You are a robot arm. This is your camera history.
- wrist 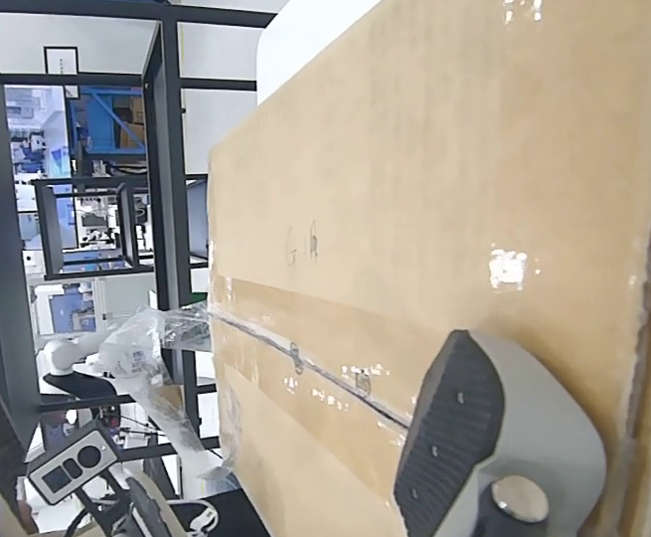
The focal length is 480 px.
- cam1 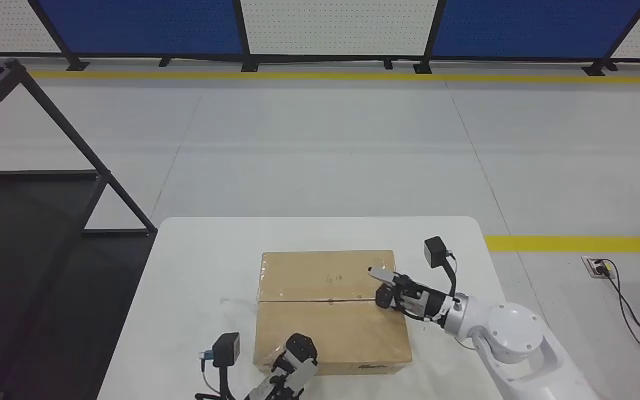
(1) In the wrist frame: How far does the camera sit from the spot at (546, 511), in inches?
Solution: 3.0 inches
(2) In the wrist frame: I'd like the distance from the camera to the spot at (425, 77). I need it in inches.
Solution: 5.1 inches
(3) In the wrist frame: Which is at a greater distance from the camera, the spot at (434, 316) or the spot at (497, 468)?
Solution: The spot at (434, 316)
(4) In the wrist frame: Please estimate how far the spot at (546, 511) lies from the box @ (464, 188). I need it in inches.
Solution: 2.7 inches
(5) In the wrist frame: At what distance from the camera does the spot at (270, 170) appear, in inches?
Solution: 9.4 inches
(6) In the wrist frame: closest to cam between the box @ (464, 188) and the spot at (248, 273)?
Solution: The box @ (464, 188)
